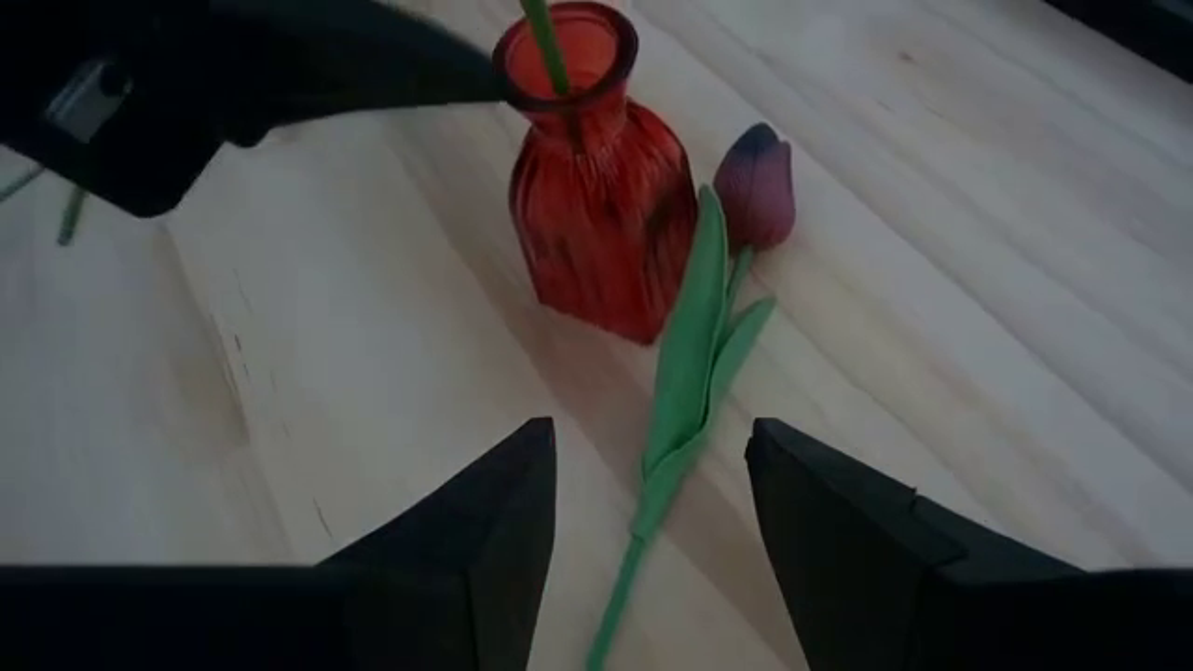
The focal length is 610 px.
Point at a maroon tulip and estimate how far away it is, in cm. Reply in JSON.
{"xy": [757, 187], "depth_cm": 21.9}
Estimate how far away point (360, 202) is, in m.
0.278
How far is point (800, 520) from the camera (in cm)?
8.4
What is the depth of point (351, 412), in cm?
23.7
